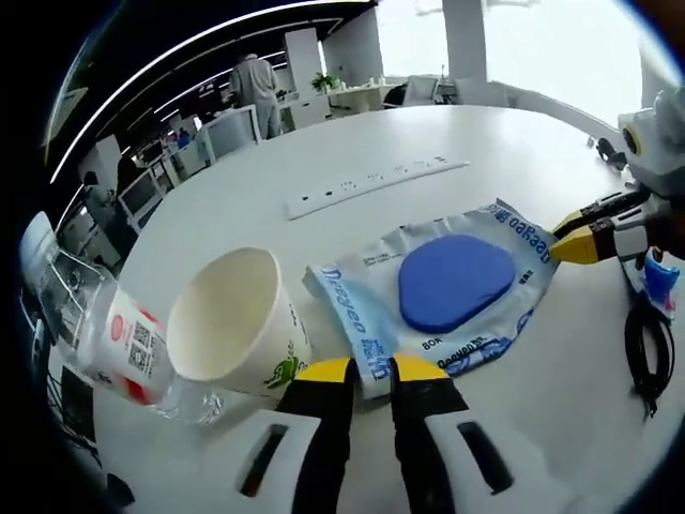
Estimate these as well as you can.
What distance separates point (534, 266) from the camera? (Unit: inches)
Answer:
6 inches
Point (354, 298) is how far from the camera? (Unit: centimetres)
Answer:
16 centimetres
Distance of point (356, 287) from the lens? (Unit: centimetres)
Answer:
17 centimetres
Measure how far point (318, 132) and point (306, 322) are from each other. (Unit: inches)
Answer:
25 inches
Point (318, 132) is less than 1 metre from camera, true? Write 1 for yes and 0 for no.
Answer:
1
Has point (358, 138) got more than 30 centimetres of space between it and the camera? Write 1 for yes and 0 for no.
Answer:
1
